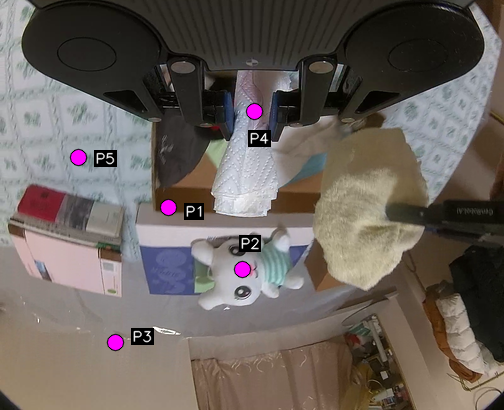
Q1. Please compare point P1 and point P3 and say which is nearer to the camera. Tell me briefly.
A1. That's point P1.

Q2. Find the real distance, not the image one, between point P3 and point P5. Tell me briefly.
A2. They're about 40.3 inches apart.

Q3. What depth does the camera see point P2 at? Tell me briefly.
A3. Roughly 14.8 inches from the viewpoint.

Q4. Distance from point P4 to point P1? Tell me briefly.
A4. Roughly 10.6 inches.

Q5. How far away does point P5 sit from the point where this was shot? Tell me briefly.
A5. Looks like 12.2 inches.

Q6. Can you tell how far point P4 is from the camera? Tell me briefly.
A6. The depth is 5.0 inches.

